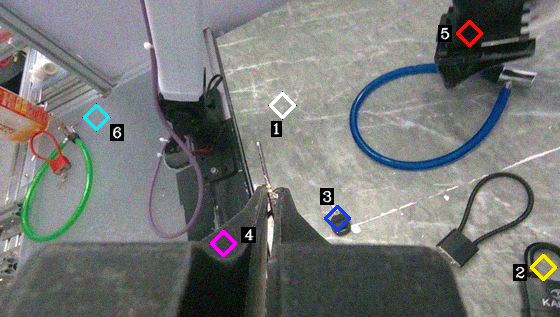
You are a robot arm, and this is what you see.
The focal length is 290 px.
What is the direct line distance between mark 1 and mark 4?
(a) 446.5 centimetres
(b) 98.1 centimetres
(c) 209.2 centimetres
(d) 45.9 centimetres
(d)
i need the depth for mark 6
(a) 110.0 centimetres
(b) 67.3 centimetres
(b)
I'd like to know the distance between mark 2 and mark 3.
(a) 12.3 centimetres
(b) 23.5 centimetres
(b)
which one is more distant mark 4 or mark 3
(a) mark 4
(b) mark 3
(b)
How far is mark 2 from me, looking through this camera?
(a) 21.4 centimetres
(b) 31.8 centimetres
(b)
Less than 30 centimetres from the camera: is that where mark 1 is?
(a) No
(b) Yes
(a)
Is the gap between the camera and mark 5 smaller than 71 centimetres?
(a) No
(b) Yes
(b)
